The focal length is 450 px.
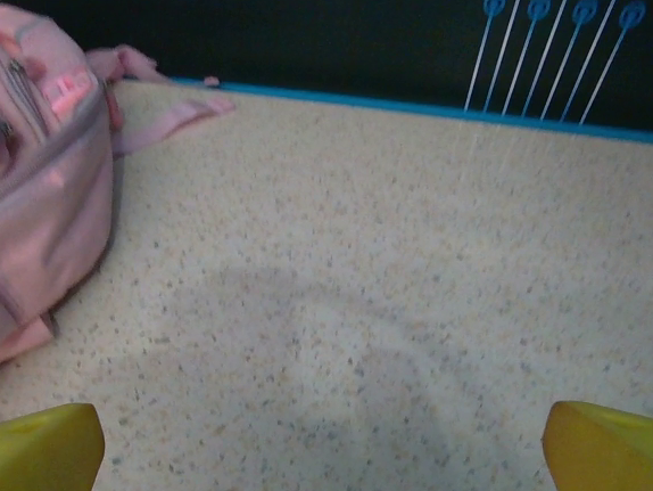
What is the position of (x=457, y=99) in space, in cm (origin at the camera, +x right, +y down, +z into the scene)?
(13.0, -14.4, 44.8)

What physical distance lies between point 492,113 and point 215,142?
0.272m

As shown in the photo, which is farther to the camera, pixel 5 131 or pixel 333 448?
pixel 5 131

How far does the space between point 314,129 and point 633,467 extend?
0.353 metres

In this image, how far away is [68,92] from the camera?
0.323 metres

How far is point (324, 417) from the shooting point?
20.0 cm

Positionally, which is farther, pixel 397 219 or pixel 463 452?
pixel 397 219

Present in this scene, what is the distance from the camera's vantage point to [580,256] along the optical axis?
286 mm

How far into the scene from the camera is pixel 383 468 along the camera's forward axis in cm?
18.4

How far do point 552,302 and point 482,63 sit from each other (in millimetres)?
261

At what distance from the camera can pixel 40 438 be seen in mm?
73

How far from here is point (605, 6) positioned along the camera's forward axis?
0.376 m

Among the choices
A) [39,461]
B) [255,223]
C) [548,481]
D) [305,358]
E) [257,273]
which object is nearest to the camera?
[39,461]

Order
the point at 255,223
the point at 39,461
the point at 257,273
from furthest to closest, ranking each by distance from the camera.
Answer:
1. the point at 255,223
2. the point at 257,273
3. the point at 39,461

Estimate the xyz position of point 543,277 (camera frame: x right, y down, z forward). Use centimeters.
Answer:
(13.1, 1.9, 27.1)

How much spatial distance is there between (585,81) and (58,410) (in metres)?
0.476

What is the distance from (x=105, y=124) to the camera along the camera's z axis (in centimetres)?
29.7

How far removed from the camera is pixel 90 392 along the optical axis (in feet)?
0.663

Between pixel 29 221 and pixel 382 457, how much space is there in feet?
0.649

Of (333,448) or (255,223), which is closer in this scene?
(333,448)

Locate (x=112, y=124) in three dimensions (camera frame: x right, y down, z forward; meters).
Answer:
(-0.177, -0.099, 0.365)

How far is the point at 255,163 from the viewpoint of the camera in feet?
1.137

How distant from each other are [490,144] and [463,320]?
200 millimetres
